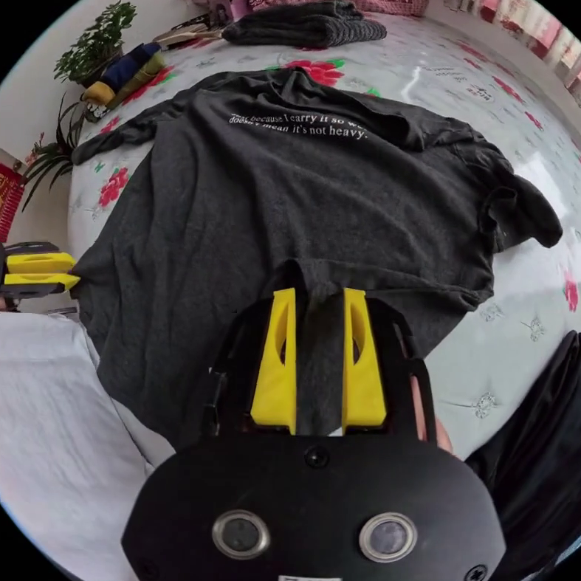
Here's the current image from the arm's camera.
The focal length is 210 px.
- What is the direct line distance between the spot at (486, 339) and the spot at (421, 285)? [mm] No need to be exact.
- roughly 138 millimetres
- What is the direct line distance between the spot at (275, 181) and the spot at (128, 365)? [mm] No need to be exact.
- roughly 325 millimetres
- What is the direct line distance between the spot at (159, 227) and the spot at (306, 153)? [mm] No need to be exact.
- roughly 236 millimetres
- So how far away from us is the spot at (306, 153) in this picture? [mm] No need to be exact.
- roughly 258 millimetres
